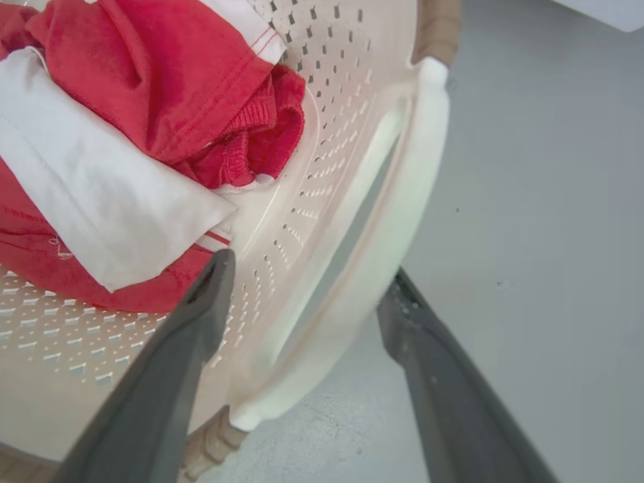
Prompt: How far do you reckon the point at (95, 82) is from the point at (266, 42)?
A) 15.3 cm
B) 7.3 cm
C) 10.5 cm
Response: C

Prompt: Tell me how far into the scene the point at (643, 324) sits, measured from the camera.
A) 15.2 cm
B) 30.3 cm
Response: B

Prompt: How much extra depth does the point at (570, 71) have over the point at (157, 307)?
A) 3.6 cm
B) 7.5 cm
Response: B

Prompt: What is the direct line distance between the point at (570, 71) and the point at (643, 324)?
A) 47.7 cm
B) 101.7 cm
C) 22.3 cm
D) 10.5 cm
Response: C

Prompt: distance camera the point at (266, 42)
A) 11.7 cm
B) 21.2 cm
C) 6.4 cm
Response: B

